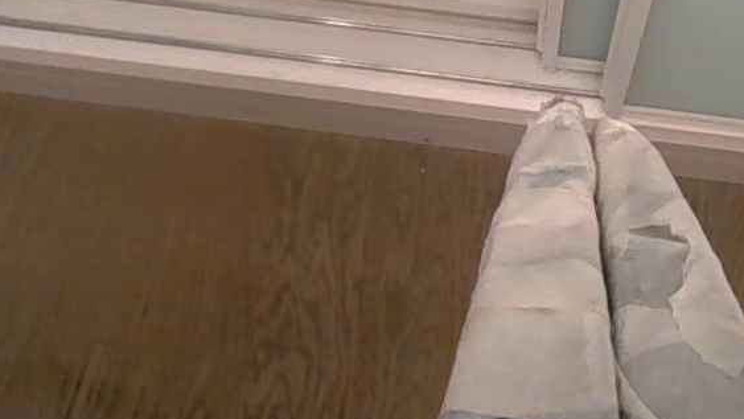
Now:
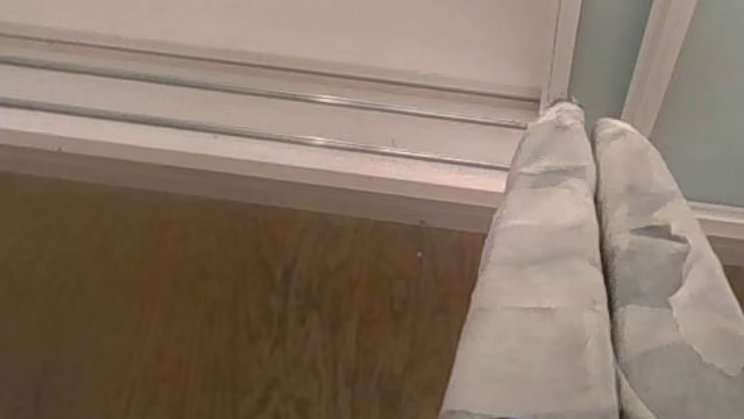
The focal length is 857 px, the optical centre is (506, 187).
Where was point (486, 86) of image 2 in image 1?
[488, 9]
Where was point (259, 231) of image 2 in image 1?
[271, 150]
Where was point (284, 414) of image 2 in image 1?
[296, 316]
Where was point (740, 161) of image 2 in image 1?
[728, 66]
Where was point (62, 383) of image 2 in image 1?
[84, 288]
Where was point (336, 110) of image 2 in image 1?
[346, 32]
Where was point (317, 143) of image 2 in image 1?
[329, 62]
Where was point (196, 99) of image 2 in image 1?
[211, 21]
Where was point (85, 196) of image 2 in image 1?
[104, 117]
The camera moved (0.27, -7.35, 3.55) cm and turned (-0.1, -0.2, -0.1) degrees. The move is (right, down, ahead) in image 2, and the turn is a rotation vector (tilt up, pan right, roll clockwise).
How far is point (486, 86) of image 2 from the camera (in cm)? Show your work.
Same point in image 1: (488, 9)
Lens distortion: small
Corrected for the turn = (488, 9) rotated by (0.1, 0.2, 0.1) degrees = (491, 7)
Shift in y = 7 − 86 = -79 px
Pixels from centre = 7 − 187 = -180 px
Depth = (focal length × move down − pixels from centre × move ahead) / shift = (857 × (-7.35) − (-180) × 3.55) / (-79) = (-6298.95 − (-639)) / (-79) = -5659.95 / (-79) = 71.6 cm
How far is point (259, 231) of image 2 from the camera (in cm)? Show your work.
Same point in image 1: (271, 150)
Lens distortion: small
Corrected for the turn = (271, 150) rotated by (0.1, 0.2, 0.1) degrees = (274, 148)
Shift in y = 148 − 231 = -83 px
Pixels from centre = 148 − 187 = -39 px
Depth = (focal length × move down − pixels from centre × move ahead) / shift = (857 × (-7.35) − (-39) × 3.55) / (-83) = (-6298.95 − (-138.45)) / (-83) = -6160.5 / (-83) = 74.2 cm
